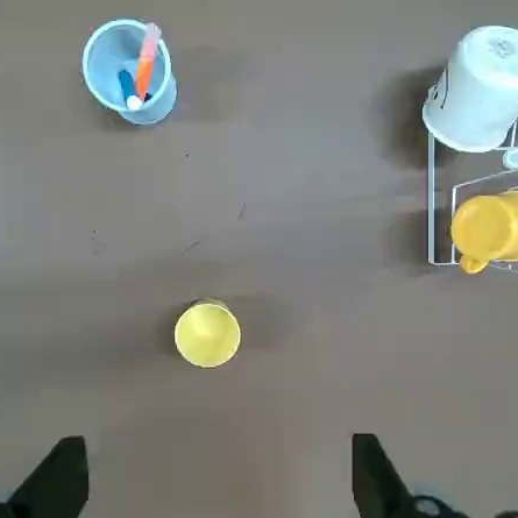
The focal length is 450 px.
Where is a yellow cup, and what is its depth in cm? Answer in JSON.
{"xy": [207, 335], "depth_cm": 55.9}
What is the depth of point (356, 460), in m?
0.137
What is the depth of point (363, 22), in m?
0.544
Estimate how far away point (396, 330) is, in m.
0.610
